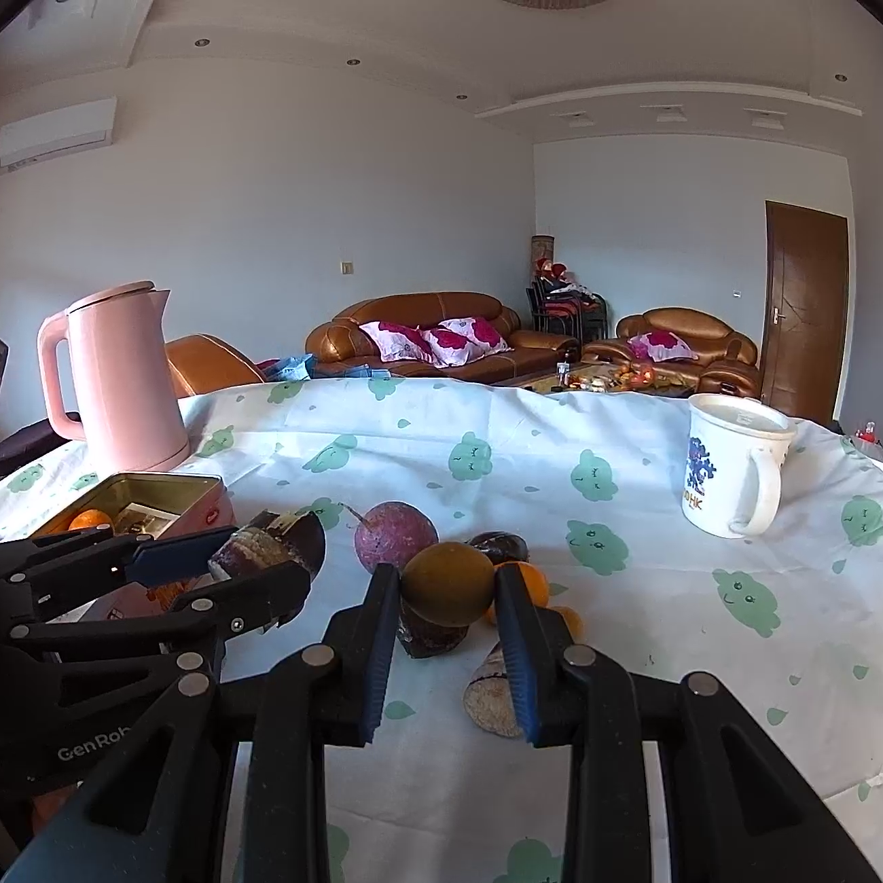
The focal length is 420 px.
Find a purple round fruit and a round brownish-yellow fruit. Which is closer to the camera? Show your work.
Purple round fruit: pixel (391, 532), depth ≈ 23.5 cm
Round brownish-yellow fruit: pixel (447, 581), depth ≈ 11.3 cm
Comparison: 11.3 < 23.5
Answer: round brownish-yellow fruit
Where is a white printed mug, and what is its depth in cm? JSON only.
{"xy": [738, 443], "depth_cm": 24.3}
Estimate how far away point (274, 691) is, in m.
0.064
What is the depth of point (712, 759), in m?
0.044
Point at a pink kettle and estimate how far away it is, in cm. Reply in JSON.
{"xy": [131, 427], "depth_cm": 38.0}
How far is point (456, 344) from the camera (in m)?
2.763
